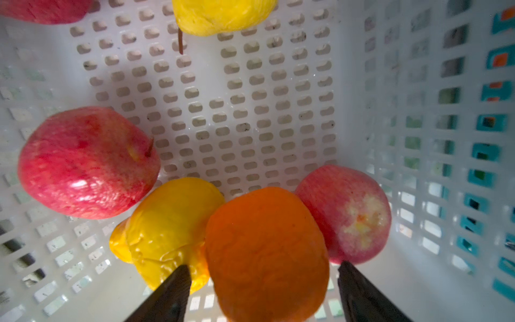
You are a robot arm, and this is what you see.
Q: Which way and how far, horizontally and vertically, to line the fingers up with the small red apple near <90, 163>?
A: Left 0.080 m; up 0.051 m.
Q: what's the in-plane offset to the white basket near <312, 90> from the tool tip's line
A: Right 0.038 m; up 0.076 m.
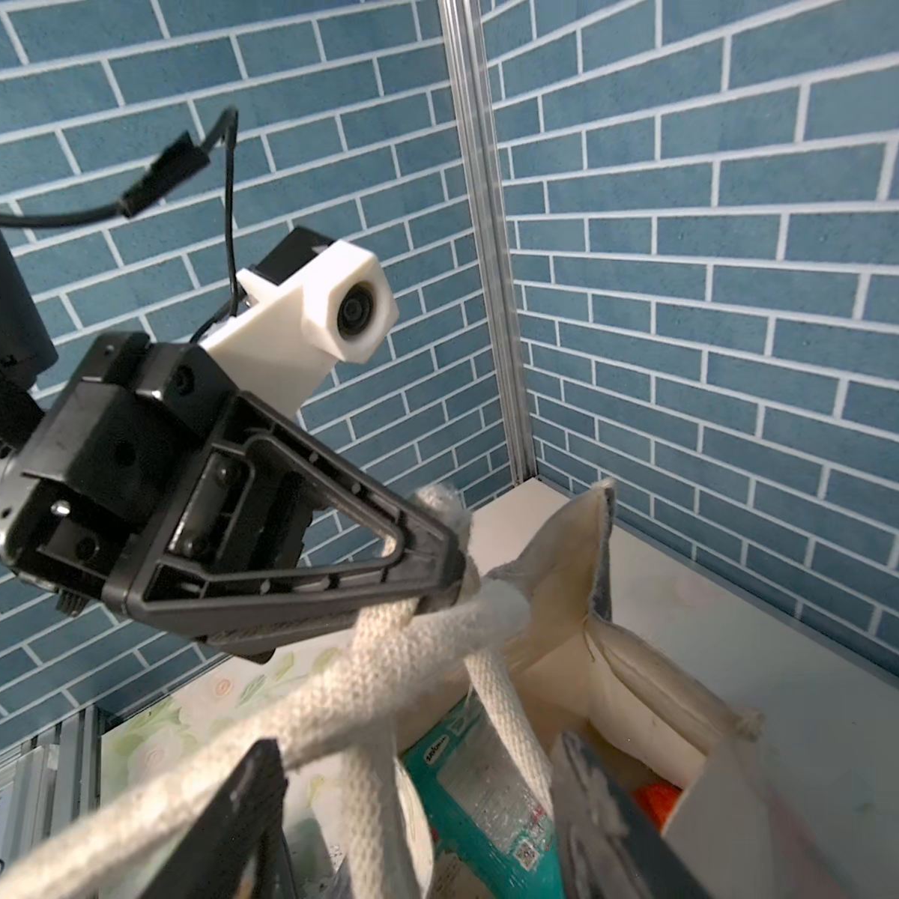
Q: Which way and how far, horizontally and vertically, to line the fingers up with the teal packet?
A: Right 0.055 m; down 0.253 m.
